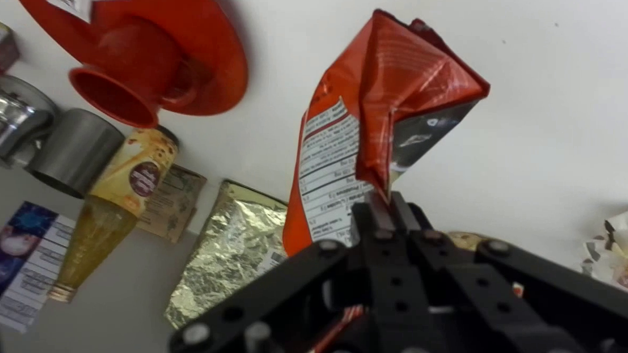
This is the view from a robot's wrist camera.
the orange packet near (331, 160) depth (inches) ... 7.2
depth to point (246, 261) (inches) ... 25.7
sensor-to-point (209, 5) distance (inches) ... 13.1
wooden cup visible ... no
